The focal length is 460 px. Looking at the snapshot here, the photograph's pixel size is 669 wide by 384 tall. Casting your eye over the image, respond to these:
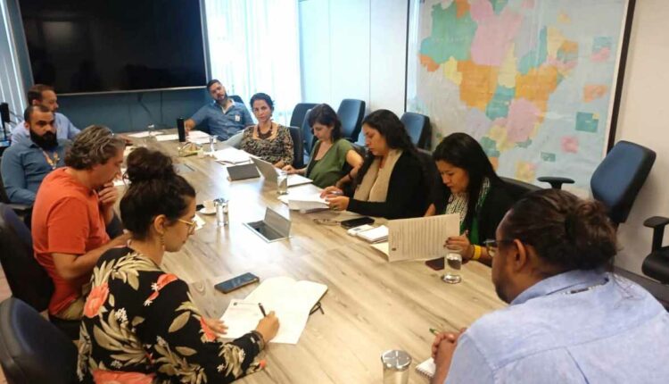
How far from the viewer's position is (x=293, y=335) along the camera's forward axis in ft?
4.51

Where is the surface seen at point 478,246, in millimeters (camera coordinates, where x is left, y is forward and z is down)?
(-582, 1876, 222)

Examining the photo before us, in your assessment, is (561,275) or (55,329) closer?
(561,275)

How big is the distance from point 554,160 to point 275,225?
7.38 feet

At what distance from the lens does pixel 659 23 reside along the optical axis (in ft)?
8.79

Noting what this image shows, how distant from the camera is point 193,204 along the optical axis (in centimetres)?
135

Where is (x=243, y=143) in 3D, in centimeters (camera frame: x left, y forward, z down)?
(81, 411, -43)

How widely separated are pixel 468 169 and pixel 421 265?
21.5 inches

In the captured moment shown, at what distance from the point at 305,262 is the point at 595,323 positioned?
1263mm

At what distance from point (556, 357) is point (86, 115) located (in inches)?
227

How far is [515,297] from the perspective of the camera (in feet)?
3.07

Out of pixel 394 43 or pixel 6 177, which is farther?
pixel 394 43

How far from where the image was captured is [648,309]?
2.59 feet

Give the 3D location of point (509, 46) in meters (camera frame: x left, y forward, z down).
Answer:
(-1.34, 3.56, -1.11)

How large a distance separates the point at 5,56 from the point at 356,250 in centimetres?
486

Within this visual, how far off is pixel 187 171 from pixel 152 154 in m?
1.81

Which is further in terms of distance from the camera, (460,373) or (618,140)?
(618,140)

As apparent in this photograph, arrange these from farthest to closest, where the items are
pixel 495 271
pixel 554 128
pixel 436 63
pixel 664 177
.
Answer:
pixel 436 63 → pixel 554 128 → pixel 664 177 → pixel 495 271

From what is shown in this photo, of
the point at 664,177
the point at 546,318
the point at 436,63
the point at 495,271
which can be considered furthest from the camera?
the point at 436,63

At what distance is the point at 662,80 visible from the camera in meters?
2.71

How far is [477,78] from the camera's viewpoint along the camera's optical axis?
389 cm

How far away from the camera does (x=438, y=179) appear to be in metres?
2.47

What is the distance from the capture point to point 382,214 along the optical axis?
2391mm
